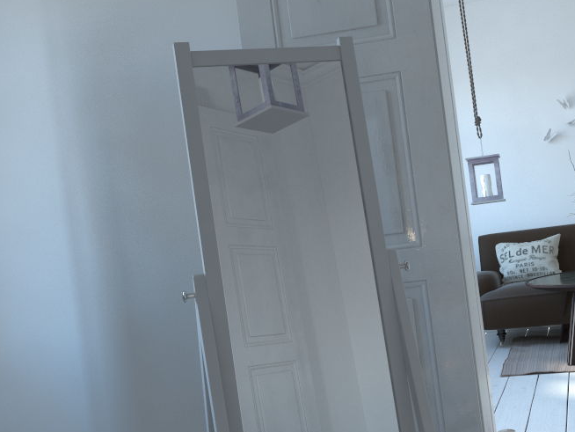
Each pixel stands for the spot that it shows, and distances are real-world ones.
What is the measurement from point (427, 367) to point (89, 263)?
4.75 ft

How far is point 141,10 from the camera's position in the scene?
313 cm

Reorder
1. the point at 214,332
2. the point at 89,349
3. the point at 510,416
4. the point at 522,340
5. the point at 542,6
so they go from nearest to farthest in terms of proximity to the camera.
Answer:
1. the point at 214,332
2. the point at 89,349
3. the point at 510,416
4. the point at 522,340
5. the point at 542,6

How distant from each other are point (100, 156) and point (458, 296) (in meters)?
1.54

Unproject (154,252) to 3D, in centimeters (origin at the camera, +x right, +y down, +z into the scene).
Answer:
(-52, 15, 312)

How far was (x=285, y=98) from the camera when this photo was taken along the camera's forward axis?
2090 millimetres

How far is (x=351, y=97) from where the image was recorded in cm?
212

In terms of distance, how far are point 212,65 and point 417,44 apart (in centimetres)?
89

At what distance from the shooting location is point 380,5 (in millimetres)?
2681

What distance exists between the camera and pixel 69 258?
10.7 feet

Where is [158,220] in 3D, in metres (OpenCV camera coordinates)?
(-0.50, 0.02, 3.11)

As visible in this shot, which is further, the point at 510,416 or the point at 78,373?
the point at 510,416

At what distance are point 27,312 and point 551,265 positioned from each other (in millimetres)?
4031

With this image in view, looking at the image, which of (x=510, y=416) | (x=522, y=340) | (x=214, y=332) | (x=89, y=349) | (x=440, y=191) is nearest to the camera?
(x=214, y=332)

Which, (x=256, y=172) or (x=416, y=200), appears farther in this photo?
(x=416, y=200)

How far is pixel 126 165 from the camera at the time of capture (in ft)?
10.4

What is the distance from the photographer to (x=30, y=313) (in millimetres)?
3330

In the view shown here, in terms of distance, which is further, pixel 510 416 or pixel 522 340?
pixel 522 340

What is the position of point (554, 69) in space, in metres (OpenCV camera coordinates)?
(2.21, -1.21, 6.33)

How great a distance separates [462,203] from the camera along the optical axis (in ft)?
9.24

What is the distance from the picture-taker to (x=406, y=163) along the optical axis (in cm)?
265

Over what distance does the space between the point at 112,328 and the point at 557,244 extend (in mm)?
3989

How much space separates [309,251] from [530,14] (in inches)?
201
